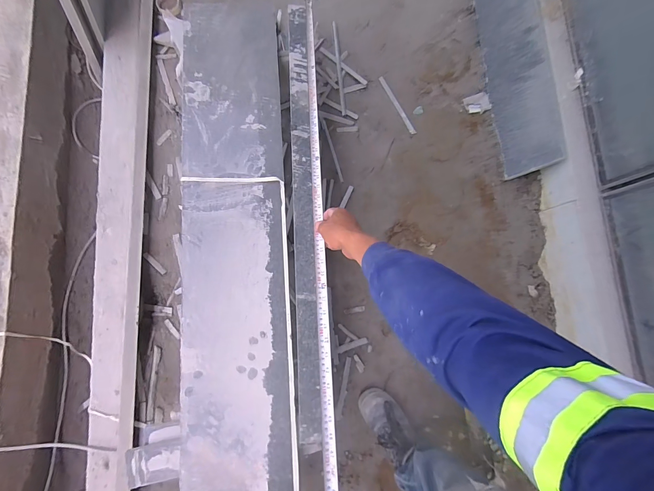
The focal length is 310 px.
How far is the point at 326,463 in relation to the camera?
496mm

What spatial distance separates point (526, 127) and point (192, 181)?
1.12 meters

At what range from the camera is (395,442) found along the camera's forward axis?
0.91m

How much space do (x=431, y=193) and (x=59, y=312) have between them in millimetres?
1444

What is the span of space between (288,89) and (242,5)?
30.3cm

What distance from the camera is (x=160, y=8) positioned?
114.7 centimetres

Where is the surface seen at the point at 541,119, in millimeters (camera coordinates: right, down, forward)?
(724, -426, 1051)

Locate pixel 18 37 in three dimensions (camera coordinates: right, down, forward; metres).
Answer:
(-1.139, -0.768, 1.150)

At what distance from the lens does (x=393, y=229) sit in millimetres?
1105

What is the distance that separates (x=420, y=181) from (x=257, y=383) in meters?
0.85

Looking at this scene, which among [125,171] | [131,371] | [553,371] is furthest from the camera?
[125,171]

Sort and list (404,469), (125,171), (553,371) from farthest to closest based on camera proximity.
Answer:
1. (125,171)
2. (404,469)
3. (553,371)

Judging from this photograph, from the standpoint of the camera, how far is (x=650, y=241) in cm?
84.8

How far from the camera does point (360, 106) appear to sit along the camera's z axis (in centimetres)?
115.8

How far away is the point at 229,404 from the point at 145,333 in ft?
1.52

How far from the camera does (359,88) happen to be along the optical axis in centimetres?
117.4

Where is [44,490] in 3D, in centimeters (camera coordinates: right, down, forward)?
(-95.5, 82.6, 105.2)

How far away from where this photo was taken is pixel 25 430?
1024 mm

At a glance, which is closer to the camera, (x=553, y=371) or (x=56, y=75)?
(x=553, y=371)

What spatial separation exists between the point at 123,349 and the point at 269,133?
0.78 m

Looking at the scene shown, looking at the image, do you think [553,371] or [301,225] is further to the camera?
[301,225]

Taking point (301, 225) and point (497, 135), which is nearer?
point (301, 225)

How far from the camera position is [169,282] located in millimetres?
1043
